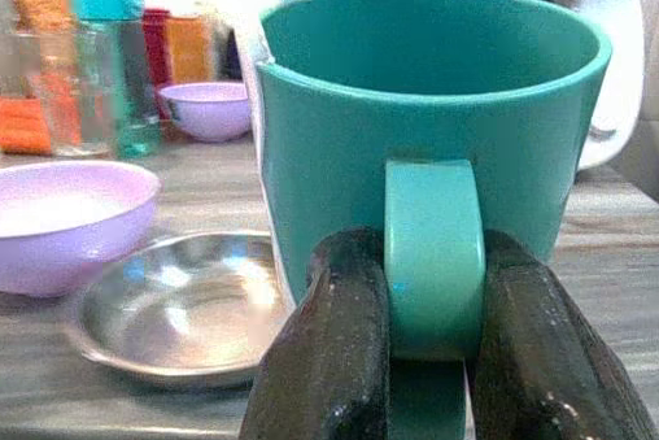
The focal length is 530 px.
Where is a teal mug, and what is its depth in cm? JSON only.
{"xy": [426, 118], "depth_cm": 8.3}
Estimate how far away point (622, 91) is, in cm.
60.4
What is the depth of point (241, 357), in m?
0.30
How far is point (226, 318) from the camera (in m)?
0.33
